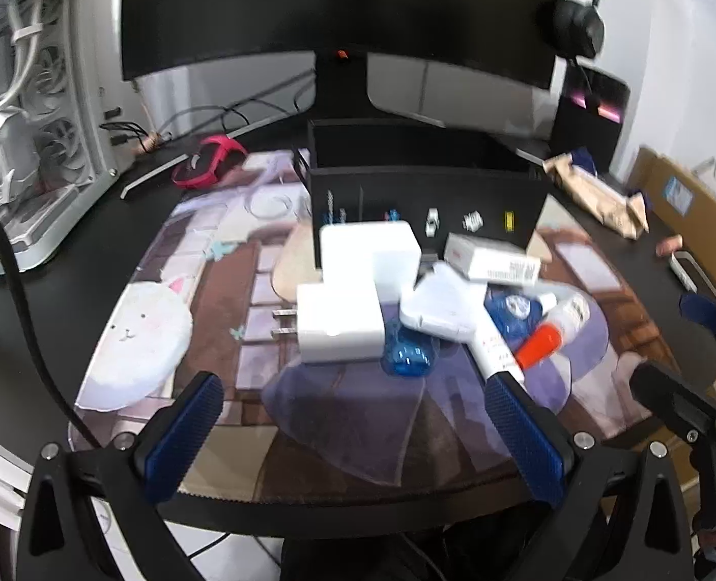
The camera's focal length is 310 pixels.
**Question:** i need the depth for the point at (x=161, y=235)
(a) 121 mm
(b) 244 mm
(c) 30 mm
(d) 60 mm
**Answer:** (b) 244 mm

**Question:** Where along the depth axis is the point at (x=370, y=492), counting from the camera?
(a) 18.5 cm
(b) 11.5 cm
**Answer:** (b) 11.5 cm

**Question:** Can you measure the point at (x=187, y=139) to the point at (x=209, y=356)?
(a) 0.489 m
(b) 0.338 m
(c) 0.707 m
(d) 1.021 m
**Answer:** (a) 0.489 m

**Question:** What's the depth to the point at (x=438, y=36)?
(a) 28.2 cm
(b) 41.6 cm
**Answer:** (a) 28.2 cm

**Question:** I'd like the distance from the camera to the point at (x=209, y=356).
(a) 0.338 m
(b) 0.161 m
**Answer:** (b) 0.161 m

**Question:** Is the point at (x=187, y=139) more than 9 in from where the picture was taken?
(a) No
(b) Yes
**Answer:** (b) Yes

